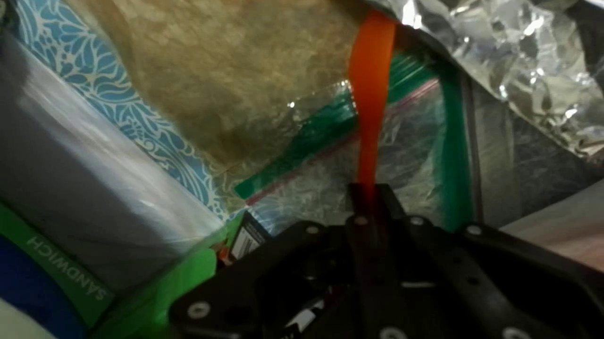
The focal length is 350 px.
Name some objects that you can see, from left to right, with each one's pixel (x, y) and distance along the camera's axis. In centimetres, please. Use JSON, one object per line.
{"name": "blue floral paper", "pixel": [50, 29], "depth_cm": 16.1}
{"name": "brown paper bag", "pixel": [227, 73], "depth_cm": 16.4}
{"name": "clear plastic zip bag", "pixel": [422, 140], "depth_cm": 17.4}
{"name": "crumpled aluminum foil", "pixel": [542, 60], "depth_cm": 12.8}

